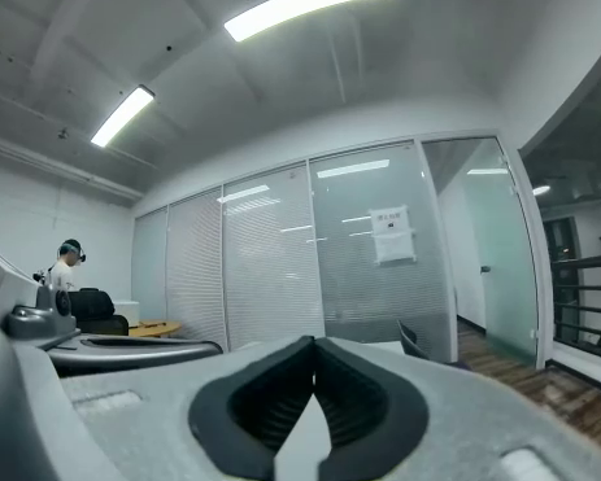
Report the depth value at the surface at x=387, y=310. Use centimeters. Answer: Its depth is about 155.2 cm.
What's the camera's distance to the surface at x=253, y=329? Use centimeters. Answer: The depth is 193.6 cm.
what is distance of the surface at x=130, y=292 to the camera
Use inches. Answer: That's 111.3 in.
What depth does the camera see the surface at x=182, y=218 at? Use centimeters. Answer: 255.9 cm or so.
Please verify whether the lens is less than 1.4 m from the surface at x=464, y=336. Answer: no
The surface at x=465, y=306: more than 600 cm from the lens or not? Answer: no
